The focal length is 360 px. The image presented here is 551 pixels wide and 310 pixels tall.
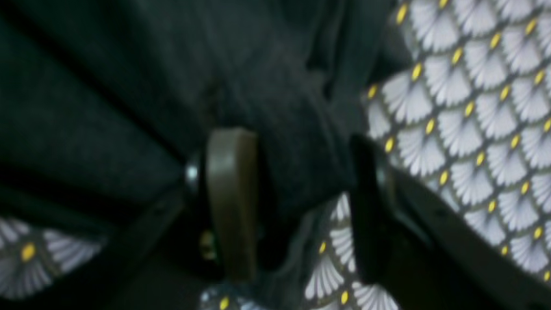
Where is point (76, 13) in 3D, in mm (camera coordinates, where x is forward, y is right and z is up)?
(115, -59, 42)

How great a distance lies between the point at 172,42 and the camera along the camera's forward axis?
0.383 feet

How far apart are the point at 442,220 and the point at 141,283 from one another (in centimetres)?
6.3

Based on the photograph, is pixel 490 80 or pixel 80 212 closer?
pixel 80 212

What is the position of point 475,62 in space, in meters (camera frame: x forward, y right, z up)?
(0.192, 0.110, 0.051)

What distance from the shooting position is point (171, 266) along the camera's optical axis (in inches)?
3.12

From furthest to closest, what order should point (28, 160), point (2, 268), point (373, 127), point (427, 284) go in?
point (373, 127), point (2, 268), point (28, 160), point (427, 284)

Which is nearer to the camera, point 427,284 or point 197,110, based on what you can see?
point 427,284

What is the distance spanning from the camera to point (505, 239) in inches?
7.83

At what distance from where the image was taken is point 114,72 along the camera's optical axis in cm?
11.9

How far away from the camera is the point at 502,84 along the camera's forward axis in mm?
197

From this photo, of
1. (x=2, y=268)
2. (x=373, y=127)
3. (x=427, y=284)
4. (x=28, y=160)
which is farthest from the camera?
(x=373, y=127)

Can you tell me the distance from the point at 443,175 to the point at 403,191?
0.121m

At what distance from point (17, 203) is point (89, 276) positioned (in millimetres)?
88

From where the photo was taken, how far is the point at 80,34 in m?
0.116

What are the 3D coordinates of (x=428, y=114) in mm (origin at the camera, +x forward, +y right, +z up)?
(186, 81, 21)

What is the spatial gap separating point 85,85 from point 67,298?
0.082m

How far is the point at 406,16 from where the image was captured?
0.592 feet

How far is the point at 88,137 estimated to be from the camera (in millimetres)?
120

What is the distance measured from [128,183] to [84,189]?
0.014m

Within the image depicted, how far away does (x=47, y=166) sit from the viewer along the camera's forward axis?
0.117 meters

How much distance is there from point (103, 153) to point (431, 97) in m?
0.156

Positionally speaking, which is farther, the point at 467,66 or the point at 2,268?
the point at 467,66
